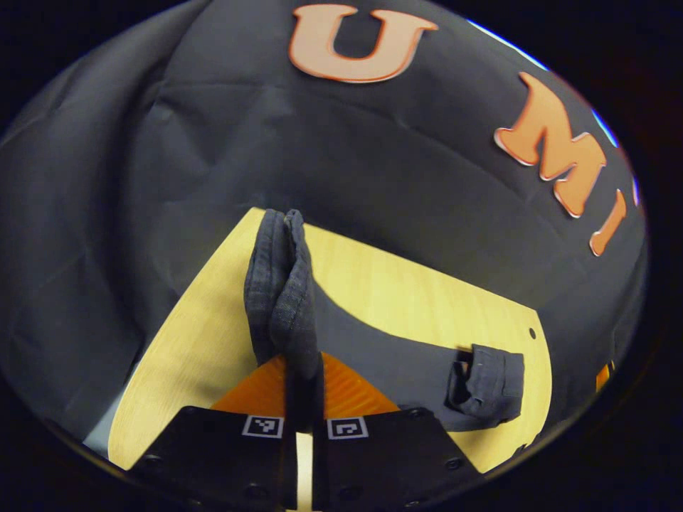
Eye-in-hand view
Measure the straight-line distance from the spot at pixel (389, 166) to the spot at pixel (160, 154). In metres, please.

About 0.523 m apart.

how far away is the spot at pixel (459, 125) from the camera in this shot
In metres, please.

Approximately 0.306 m.

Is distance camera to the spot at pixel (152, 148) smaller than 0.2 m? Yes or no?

no

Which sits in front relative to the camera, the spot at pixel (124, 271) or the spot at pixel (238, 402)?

Pretty sure it's the spot at pixel (238, 402).

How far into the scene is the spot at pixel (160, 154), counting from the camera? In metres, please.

Close to 0.362 m.

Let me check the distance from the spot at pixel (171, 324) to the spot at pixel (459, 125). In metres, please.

Close to 0.573 m.

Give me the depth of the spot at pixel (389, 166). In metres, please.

The depth is 0.403 m.

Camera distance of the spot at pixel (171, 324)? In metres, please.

That's 0.212 m.

